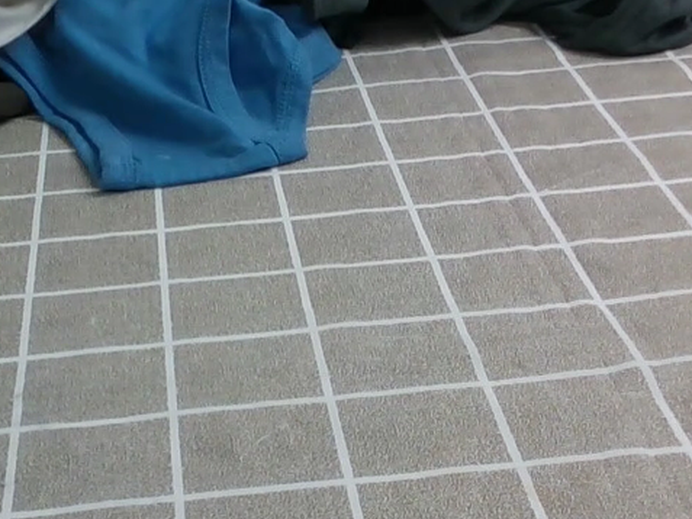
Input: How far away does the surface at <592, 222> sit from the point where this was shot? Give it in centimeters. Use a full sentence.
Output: The estimated depth of the surface at <592, 222> from the camera is 49.7 centimeters.
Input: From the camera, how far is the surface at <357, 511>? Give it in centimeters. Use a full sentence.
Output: The surface at <357, 511> has a depth from the camera of 36.0 centimeters.
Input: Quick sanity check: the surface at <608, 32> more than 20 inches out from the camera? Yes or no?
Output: yes
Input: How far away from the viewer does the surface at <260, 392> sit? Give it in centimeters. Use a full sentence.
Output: From where the picture was taken, the surface at <260, 392> is about 40.8 centimeters away.
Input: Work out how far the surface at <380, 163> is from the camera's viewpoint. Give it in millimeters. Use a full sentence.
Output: Measured from the camera, the surface at <380, 163> is 542 millimeters away.
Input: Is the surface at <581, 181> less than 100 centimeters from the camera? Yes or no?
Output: yes
